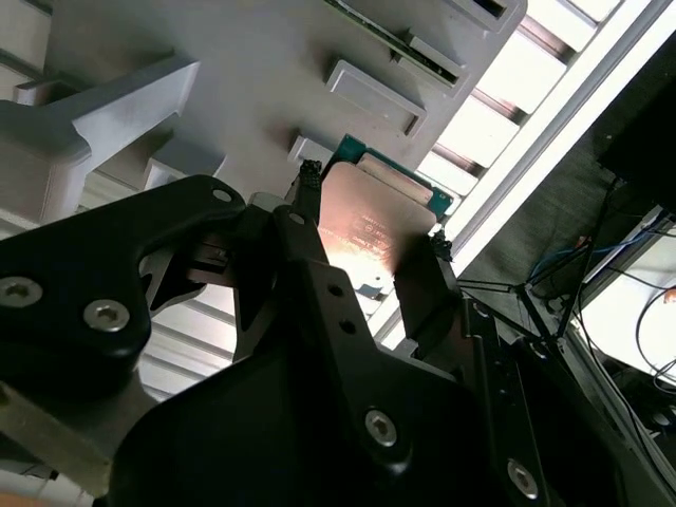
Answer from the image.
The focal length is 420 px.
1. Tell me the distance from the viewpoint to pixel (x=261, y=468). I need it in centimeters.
about 5.7 cm
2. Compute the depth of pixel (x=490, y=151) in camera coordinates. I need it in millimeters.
about 264 mm
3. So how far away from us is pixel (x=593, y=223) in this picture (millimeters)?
about 1247 mm
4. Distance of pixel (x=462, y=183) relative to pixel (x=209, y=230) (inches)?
about 8.4 in
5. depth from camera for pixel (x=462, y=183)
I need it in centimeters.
about 27.7 cm
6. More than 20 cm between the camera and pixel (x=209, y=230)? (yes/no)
no
